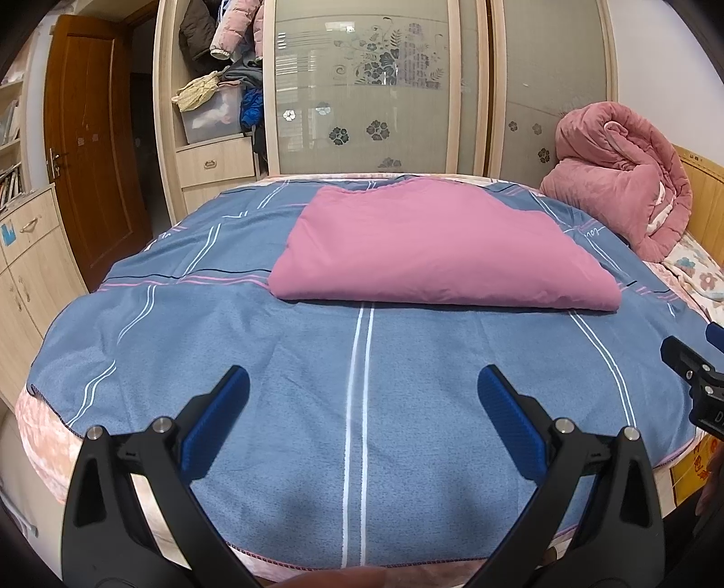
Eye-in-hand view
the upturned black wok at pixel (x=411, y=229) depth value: can't see any upturned black wok
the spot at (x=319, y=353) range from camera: 27.1 cm
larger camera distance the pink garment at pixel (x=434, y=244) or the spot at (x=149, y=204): the spot at (x=149, y=204)
